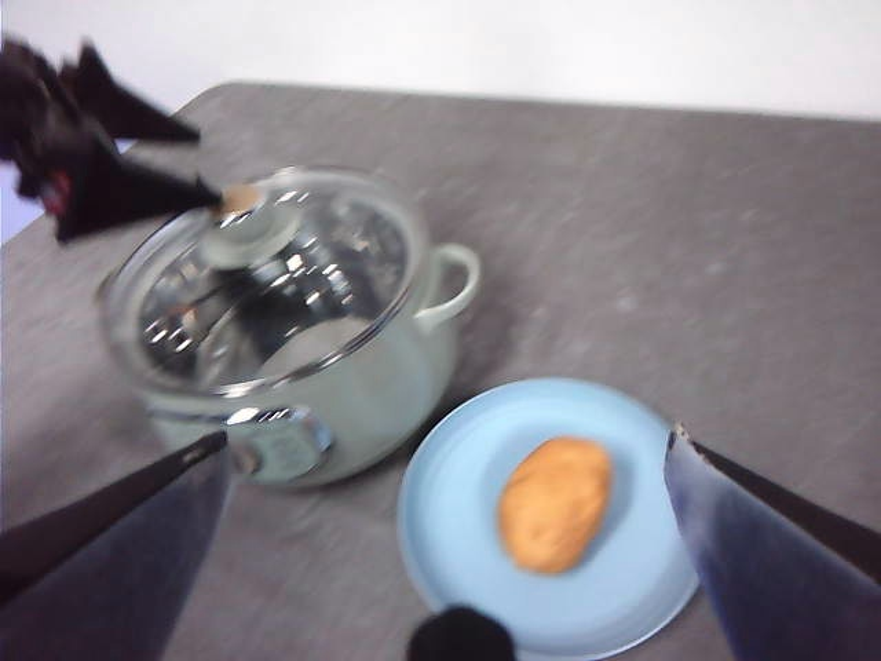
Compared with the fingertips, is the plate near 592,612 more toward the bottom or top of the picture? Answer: bottom
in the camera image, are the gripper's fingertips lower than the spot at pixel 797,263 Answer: yes
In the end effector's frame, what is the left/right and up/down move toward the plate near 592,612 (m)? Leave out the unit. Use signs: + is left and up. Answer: -0.087, -0.227
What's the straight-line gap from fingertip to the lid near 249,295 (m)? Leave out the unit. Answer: 0.442
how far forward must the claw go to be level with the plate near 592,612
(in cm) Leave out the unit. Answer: 17.7
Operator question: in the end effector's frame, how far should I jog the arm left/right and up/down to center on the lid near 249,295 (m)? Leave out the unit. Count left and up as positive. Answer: 0.173, -0.095
